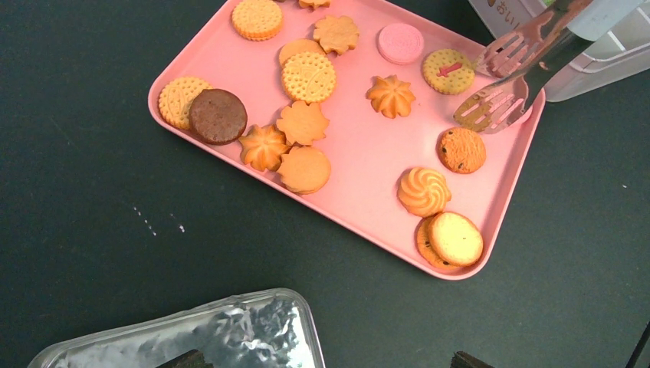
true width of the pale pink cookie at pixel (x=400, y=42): 44mm.
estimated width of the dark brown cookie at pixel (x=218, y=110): 43mm.
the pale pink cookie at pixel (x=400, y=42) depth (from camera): 317mm.
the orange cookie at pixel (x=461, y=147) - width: 40mm.
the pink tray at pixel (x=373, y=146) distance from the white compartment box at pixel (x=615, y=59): 203mm.
